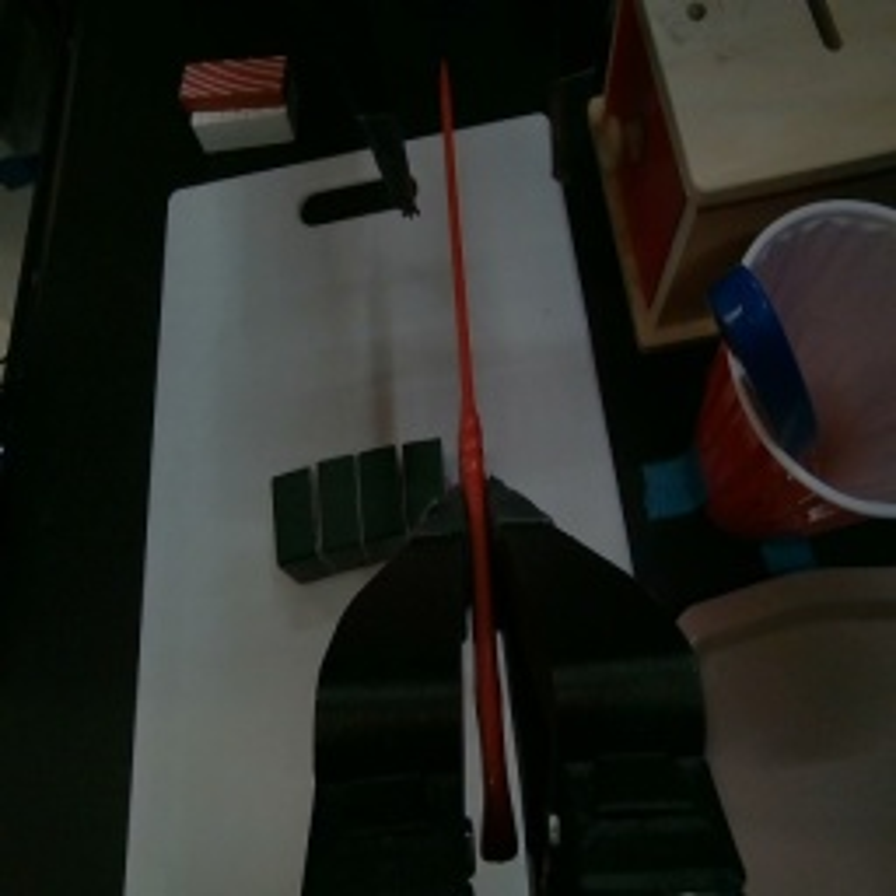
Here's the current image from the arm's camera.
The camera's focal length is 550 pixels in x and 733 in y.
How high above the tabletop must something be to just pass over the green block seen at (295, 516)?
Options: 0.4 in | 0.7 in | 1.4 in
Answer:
1.4 in
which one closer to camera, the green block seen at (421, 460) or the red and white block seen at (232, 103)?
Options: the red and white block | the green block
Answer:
the green block
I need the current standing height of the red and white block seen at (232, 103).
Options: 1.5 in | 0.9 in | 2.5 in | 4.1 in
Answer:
1.5 in
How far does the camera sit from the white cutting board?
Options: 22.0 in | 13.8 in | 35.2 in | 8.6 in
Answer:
13.8 in
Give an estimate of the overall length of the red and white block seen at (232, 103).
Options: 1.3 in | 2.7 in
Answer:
2.7 in
